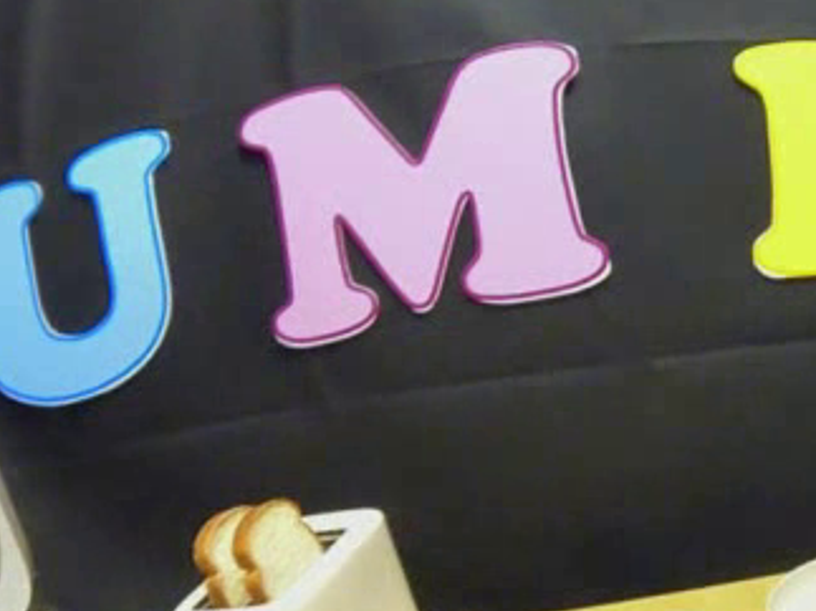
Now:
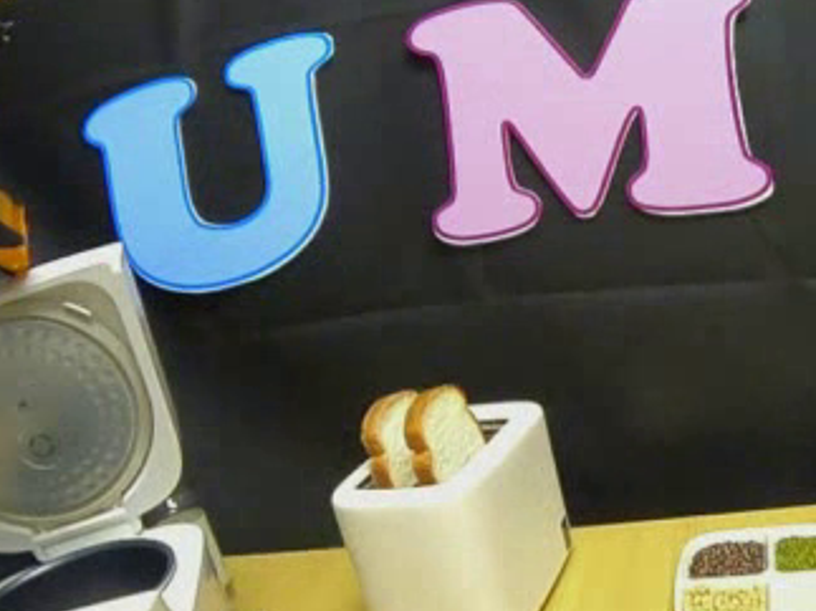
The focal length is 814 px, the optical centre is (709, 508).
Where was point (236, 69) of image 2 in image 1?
[78, 171]
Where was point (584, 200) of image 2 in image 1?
[420, 294]
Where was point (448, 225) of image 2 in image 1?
[287, 328]
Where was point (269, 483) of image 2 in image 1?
[128, 598]
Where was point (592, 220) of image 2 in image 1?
[429, 314]
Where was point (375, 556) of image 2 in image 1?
out of view
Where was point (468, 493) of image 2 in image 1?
[301, 610]
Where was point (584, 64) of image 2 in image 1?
[413, 149]
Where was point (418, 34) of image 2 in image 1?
[249, 127]
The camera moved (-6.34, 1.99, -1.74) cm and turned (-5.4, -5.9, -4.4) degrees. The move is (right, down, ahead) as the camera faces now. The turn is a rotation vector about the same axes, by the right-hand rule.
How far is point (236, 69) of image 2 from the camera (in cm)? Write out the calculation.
Match in image 1: (78, 171)
Lens distortion: too large to triangulate
Depth ≈ 61.9 cm
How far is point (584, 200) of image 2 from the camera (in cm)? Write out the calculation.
Match in image 1: (420, 294)
Lens distortion: too large to triangulate
Depth ≈ 76.1 cm
